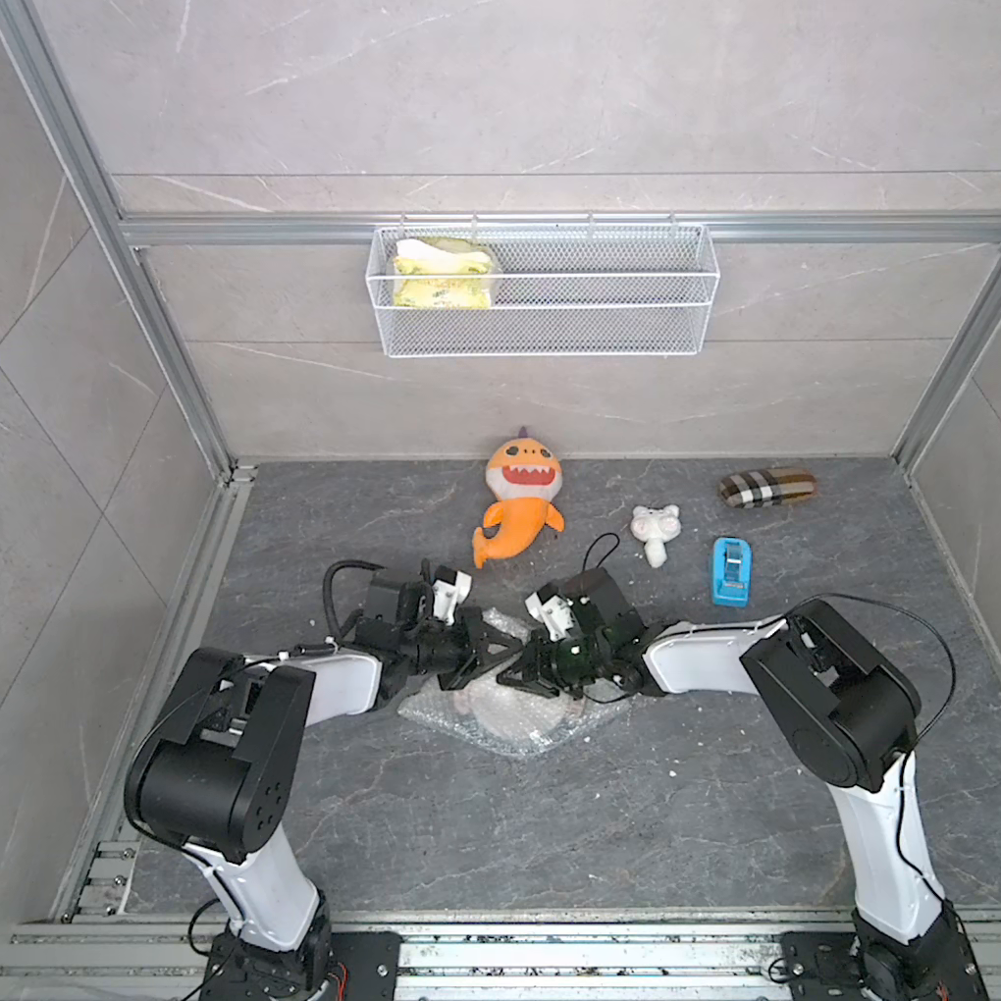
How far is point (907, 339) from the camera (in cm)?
107.9
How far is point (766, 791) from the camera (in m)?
0.874
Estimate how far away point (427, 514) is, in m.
1.161
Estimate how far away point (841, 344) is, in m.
1.093
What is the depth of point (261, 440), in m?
1.222
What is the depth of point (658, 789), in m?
0.875
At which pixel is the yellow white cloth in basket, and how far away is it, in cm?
(433, 273), 88.8 cm
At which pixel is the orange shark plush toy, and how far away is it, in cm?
(523, 472), 110.0 cm
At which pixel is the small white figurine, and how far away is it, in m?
(656, 528), 1.093 m
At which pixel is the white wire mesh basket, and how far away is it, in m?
(436, 292), 0.882 m
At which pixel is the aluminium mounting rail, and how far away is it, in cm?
(35, 970), 76.6 cm
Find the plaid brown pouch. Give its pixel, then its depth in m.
(765, 487), 1.144 m
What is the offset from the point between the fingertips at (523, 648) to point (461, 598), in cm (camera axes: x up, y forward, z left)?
6.4, -0.3, 7.9
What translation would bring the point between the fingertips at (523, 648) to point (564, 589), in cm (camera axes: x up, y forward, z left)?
8.2, -6.8, -4.9
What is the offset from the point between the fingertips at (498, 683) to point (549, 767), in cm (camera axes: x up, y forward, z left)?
-9.3, -5.6, -6.6
